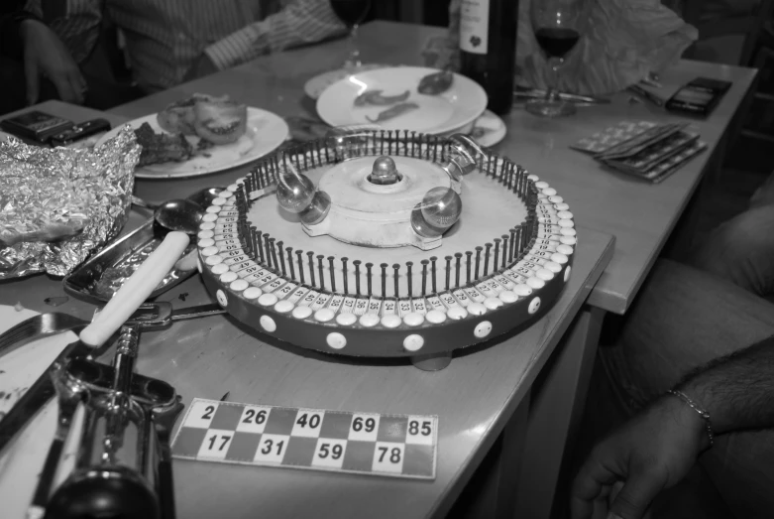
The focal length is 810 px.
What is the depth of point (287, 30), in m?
1.595
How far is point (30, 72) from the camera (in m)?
1.474
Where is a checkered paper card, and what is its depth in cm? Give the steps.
Location: (309, 440)
Endpoints: (178, 430), (436, 448)
Apparent size = sqrt((436 - 178)^2 + (448 - 430)^2) = 259 px
Actual size ≈ 20.5 cm
Depth = focal length * actual size / apparent size = 810 * 20.5 / 259 = 64.1 cm
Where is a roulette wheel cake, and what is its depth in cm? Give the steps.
Location: (387, 244)
Endpoints: (197, 244), (575, 244)
Apparent size = 575 - 197 = 378 px
Actual size ≈ 33.4 cm
Depth = focal length * actual size / apparent size = 810 * 33.4 / 378 = 71.6 cm
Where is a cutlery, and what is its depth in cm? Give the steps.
Location: (562, 95)
Endpoints: (513, 92), (609, 101)
Apparent size = sqrt((609 - 513)^2 + (101 - 92)^2) = 96 px
Actual size ≈ 15.2 cm
Depth = focal length * actual size / apparent size = 810 * 15.2 / 96 = 128.2 cm
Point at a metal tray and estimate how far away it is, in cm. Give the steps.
Location: (128, 259)
Endpoints: (68, 293), (223, 188)
Apparent size = sqrt((223 - 68)^2 + (293 - 188)^2) = 187 px
Actual size ≈ 18.4 cm
Depth = focal length * actual size / apparent size = 810 * 18.4 / 187 = 79.7 cm
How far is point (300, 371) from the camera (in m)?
0.707
